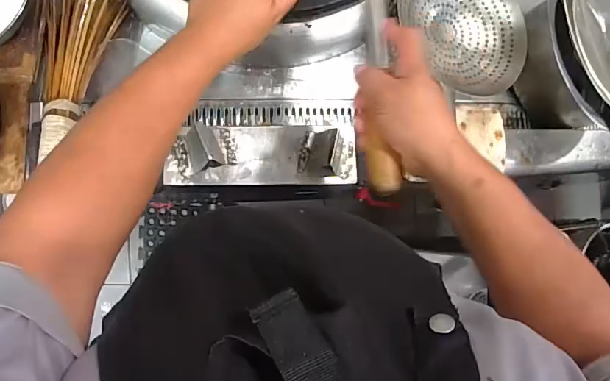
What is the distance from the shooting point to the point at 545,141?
26.78 inches

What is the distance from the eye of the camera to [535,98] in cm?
71.7

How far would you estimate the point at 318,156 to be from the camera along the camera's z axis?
23.86 inches

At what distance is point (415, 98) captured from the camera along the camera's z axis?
343 millimetres

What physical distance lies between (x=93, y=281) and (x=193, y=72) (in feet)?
0.607

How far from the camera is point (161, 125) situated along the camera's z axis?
1.107ft

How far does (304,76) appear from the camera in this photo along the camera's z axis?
40.79 inches

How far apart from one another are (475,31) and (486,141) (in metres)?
0.214

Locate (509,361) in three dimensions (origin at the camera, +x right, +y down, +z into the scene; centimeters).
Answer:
(10.5, 9.0, 20.5)

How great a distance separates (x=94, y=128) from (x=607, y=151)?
837 millimetres

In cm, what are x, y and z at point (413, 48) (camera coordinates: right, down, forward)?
(9.6, -12.3, 37.5)

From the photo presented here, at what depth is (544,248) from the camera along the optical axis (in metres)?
0.313

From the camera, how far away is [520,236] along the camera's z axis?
32.1 centimetres

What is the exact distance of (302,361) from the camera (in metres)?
0.183

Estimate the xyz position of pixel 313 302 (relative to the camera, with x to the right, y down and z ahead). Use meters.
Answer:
(0.004, 0.052, 0.205)
